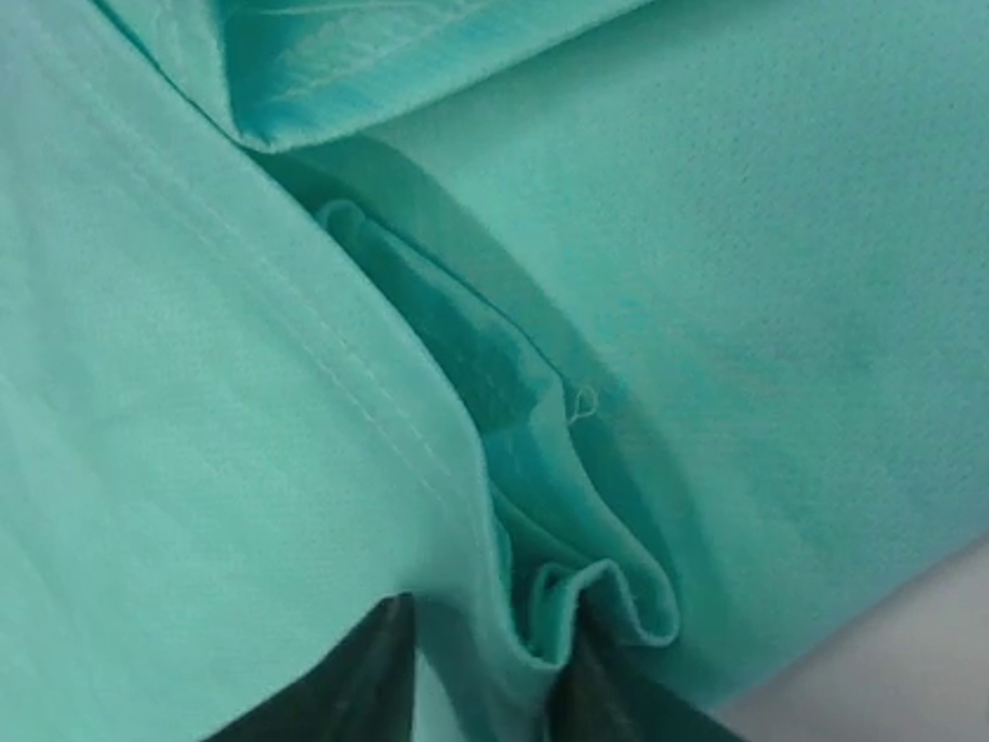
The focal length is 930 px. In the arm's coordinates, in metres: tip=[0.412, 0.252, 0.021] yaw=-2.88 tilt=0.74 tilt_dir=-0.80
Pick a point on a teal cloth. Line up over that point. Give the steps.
Teal cloth: at (182, 312)
Going straight down, the gripper lands at: (478, 620)
Offset right in the image ≈ -0.054 m
Offset up in the image ≈ 0.047 m
Image right, in the arm's axes = (cos(yaw), sin(yaw)) = (cos(-2.88), sin(-2.88)) = (-0.966, -0.259)
Image up, in the arm's axes = (-sin(yaw), cos(yaw)) = (0.259, -0.966)
Move = offset right * image right + offset up * image up = -0.054 * (-0.966, -0.259) + 0.047 * (0.259, -0.966) = (0.064, -0.031) m
New position = tip + move = (0.412, 0.252) + (0.064, -0.031) = (0.476, 0.221) m
Length of the move = sqrt(0.064^2 + (-0.031)^2) = 0.071 m
Lined up before the move (within 0.02 m)? 0.071 >= 0.02, so no
